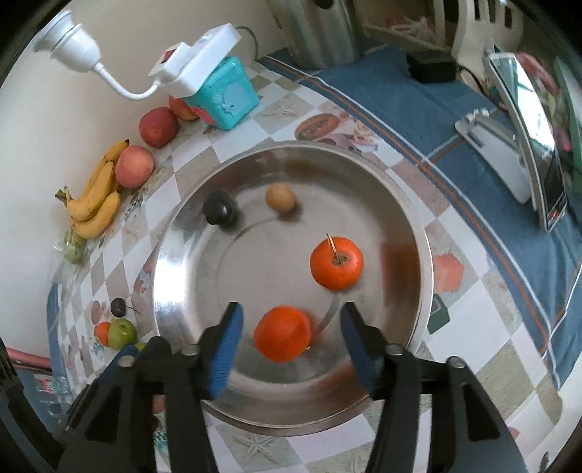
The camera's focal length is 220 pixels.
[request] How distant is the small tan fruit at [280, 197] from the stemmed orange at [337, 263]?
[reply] approx. 8.0 cm
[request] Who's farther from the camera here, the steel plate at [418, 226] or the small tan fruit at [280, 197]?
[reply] the small tan fruit
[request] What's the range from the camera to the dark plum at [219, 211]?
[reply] approx. 19.8 cm
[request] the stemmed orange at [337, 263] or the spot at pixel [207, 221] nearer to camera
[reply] the stemmed orange at [337, 263]
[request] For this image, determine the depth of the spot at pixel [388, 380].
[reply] approx. 6.2 cm
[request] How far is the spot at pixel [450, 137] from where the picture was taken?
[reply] approx. 16.5 cm
